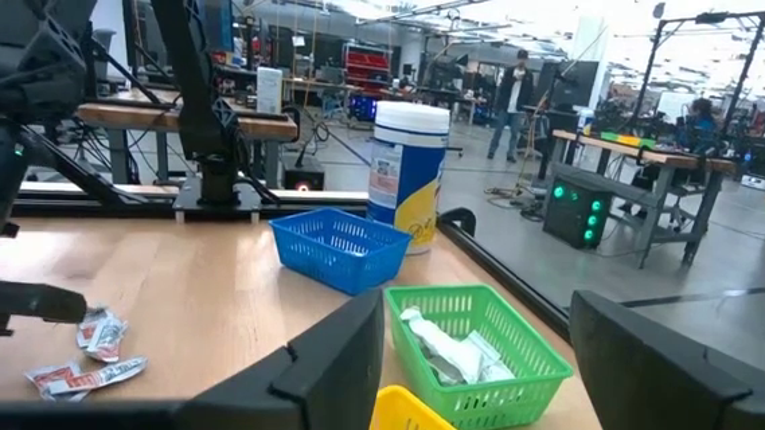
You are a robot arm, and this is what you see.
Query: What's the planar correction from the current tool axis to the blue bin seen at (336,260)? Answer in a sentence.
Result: Aligning the claw with the blue bin seen at (336,260) in the gripper's frame takes 12.4 cm to the left and 14.5 cm down.
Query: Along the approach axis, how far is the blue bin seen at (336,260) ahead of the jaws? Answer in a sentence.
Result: Depth-wise, along the approach, the blue bin seen at (336,260) lies in front of the fingers by 38.2 cm.
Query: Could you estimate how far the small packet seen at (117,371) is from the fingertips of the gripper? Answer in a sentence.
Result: Measured from the fingertips, the small packet seen at (117,371) is 36.4 cm away.
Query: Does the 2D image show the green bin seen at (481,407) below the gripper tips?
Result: Yes.
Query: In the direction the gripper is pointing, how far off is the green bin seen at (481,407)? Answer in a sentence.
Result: Looking down the gripper's axis, the fingertips are behind the green bin seen at (481,407) by 17.4 cm.
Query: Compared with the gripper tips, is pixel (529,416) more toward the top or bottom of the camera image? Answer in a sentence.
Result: Pixel (529,416) is closer to the bottom edge than the gripper tips.
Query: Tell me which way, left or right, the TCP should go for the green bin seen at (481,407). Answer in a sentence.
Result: The side of the gripper that the green bin seen at (481,407) is on is the right.
